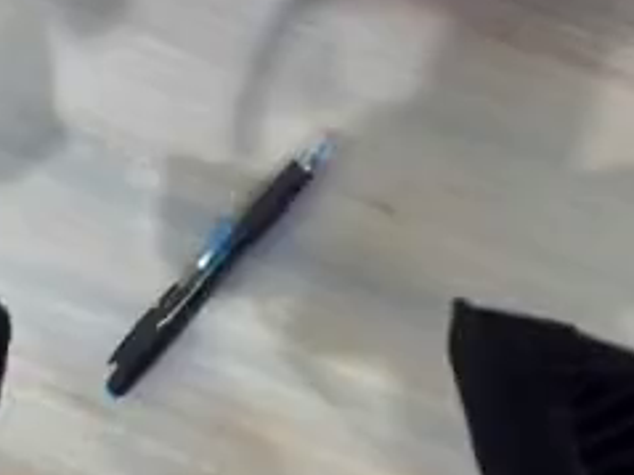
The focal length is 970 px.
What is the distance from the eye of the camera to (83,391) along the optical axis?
41.7cm

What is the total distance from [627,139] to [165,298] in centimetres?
18.9

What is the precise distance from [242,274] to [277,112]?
2.68 inches

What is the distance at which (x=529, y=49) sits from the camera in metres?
0.367

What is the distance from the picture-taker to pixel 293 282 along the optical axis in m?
0.397

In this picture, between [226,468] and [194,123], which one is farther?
[226,468]

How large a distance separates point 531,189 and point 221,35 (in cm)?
13.3

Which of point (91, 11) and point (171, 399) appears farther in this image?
point (171, 399)

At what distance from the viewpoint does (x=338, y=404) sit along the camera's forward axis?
410 mm

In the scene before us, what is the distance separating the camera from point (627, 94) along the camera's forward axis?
1.209 ft

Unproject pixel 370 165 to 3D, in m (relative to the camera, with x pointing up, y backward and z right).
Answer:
(0.028, -0.383, 0.020)

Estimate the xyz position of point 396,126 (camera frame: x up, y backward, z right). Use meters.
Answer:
(0.043, -0.378, 0.030)

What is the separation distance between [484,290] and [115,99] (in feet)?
0.541

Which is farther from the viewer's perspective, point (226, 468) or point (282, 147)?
point (226, 468)

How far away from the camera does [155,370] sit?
41.2 centimetres

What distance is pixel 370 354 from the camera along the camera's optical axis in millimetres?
403

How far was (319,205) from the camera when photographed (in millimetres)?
388

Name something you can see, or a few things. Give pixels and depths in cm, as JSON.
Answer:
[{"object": "pen", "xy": [216, 266], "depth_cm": 39.1}]
